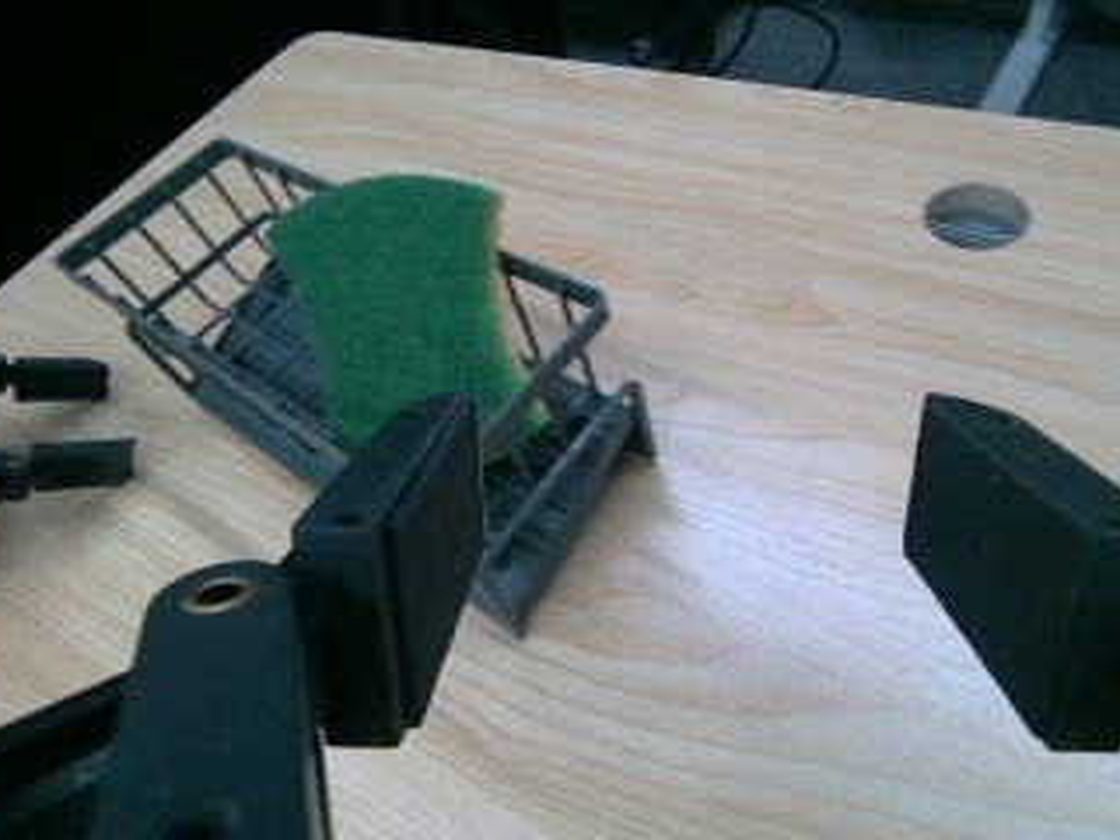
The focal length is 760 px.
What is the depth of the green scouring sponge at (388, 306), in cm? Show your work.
Actual size ≈ 6.3 cm
Opposite edges: (313, 325), (497, 280)
Size in pixels = √((497 − 313)² + (325 − 280)²) = 189 px
Depth = focal length × actual size / size in pixels = 760 × 6.3 / 189 = 25.3 cm
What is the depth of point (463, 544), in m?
0.096
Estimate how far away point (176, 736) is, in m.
0.053
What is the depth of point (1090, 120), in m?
1.353
